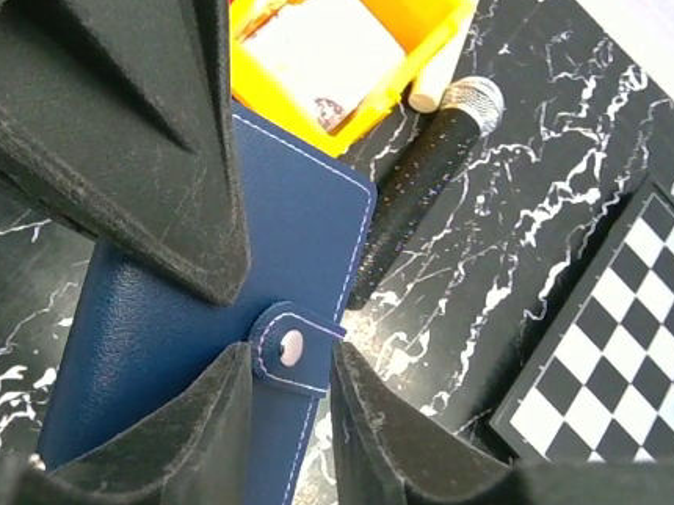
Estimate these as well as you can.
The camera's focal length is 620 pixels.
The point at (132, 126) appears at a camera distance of 11.1 cm.
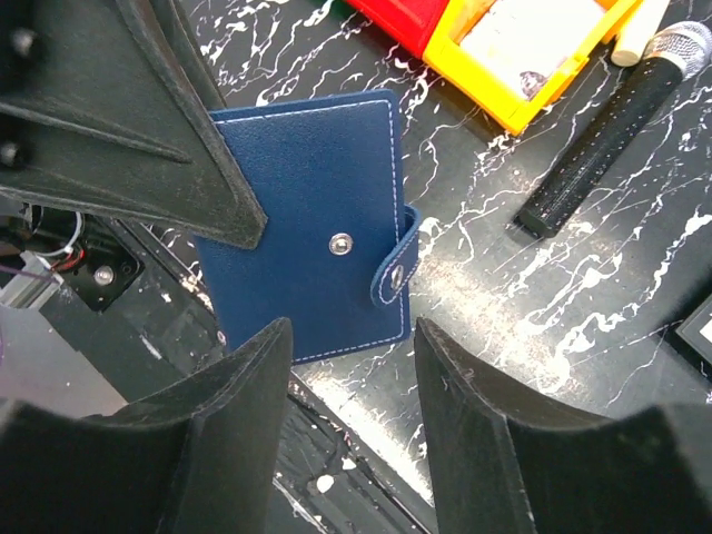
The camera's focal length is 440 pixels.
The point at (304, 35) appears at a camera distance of 46.6 cm.
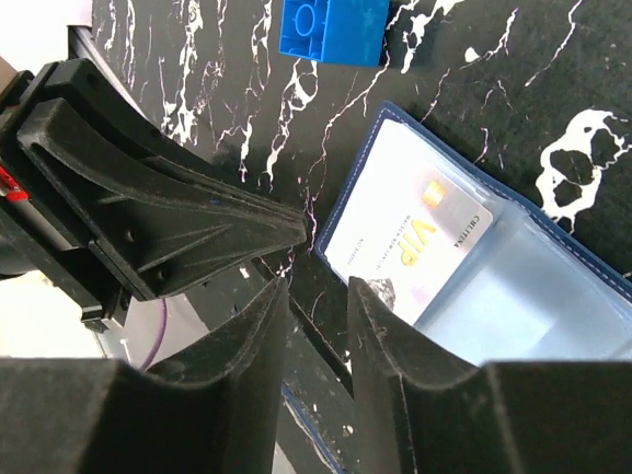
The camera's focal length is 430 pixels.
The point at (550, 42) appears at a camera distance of 15.6 cm.
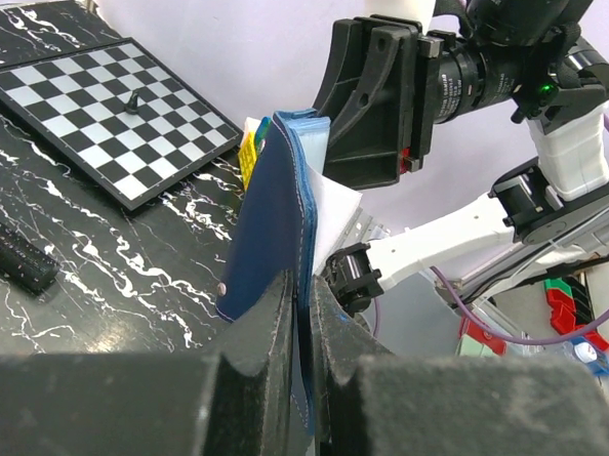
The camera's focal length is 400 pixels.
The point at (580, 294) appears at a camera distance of 298.0 cm.
